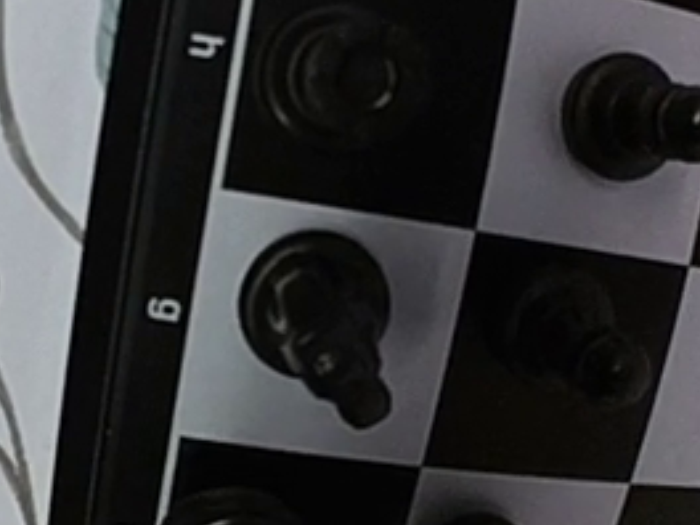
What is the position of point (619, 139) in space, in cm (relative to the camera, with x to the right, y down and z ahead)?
(3.2, -1.4, 10.3)

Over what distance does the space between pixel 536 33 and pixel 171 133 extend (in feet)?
0.15

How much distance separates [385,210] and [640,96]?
33 mm

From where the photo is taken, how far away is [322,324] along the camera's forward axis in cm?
8.9

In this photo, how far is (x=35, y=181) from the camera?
117 mm

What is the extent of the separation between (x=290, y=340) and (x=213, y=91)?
0.03 m

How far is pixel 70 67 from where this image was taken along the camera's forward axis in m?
0.12

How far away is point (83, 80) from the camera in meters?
0.12

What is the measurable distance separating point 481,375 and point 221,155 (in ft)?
0.14

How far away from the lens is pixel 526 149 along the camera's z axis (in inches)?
4.33

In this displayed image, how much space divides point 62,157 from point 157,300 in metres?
0.03

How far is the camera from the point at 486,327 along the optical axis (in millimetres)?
114

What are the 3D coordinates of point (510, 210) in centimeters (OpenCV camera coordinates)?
(2.0, -0.6, 11.1)

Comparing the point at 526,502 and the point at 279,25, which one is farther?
the point at 526,502

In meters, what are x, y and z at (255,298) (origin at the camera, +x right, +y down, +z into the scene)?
(-0.011, 0.004, 0.102)

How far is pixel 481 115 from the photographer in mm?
108

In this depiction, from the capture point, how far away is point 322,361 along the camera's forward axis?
86 millimetres

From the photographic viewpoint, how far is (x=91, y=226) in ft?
0.35

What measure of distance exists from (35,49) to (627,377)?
8.5 cm
